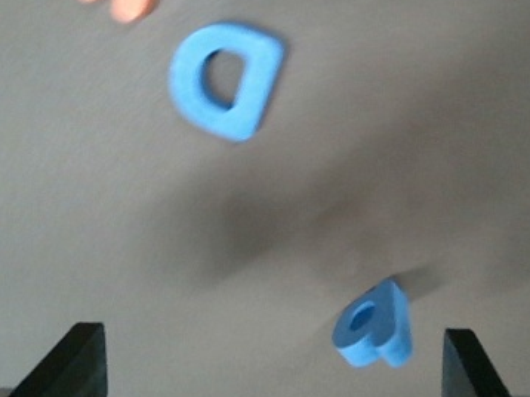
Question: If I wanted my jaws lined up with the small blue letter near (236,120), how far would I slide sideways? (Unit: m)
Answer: Left: 0.012 meters.

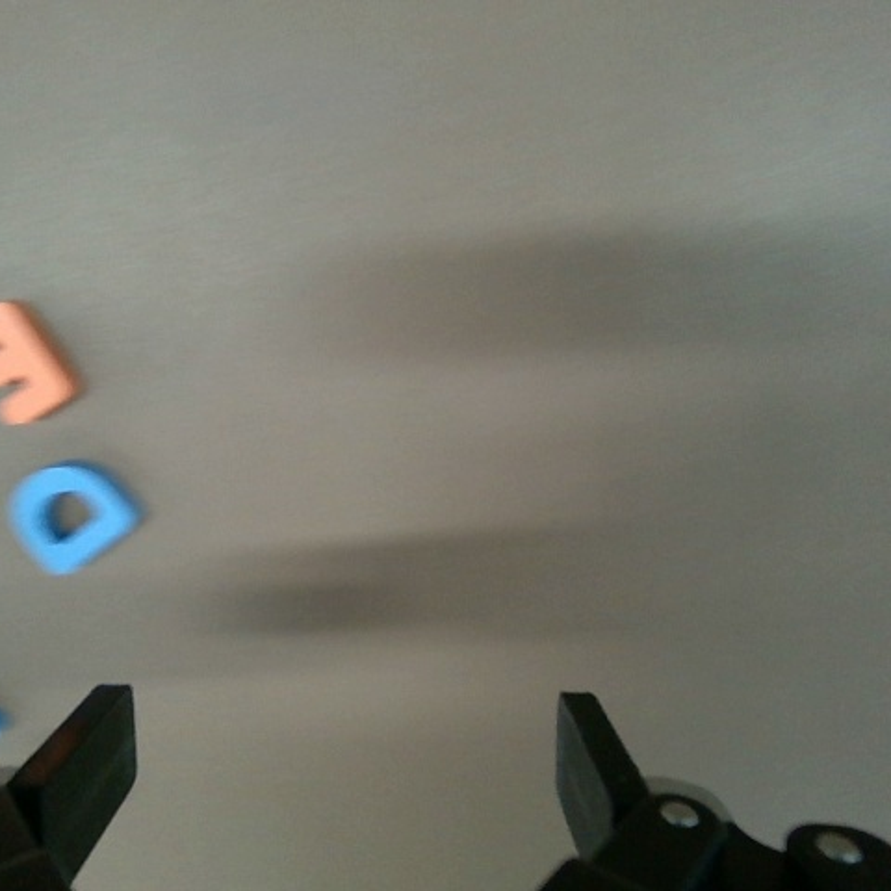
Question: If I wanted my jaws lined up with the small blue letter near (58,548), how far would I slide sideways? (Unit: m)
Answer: Left: 0.089 meters.

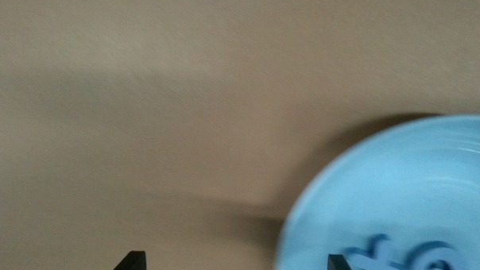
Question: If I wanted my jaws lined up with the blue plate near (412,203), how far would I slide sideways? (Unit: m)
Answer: Right: 0.107 meters.

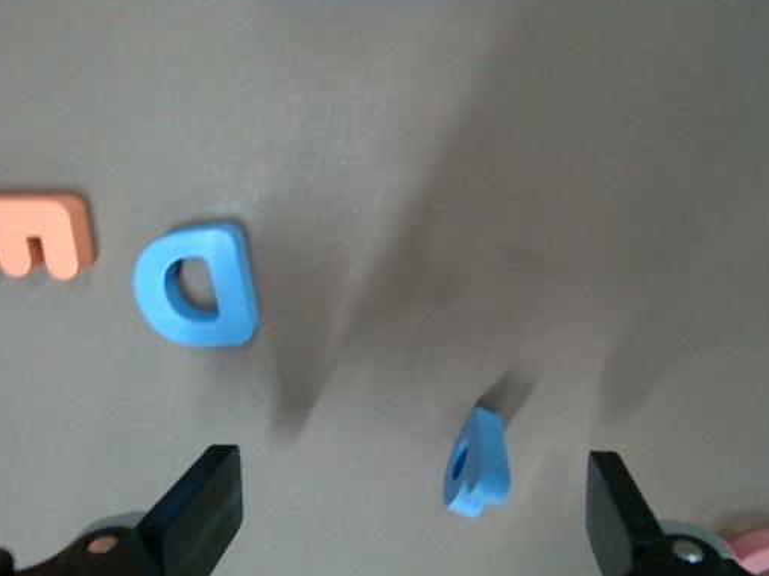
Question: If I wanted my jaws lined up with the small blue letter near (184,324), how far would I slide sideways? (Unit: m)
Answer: Left: 0.060 meters.

